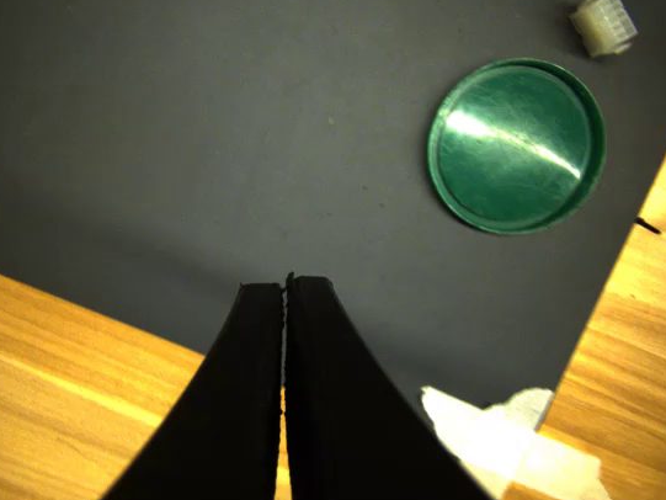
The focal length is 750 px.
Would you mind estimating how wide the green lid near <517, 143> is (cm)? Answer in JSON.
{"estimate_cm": 7.9}
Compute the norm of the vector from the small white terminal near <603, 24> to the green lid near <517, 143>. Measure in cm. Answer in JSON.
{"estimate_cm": 6.2}
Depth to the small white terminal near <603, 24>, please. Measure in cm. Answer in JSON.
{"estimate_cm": 32.9}
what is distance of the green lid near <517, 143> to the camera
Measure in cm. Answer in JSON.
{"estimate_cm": 35.4}
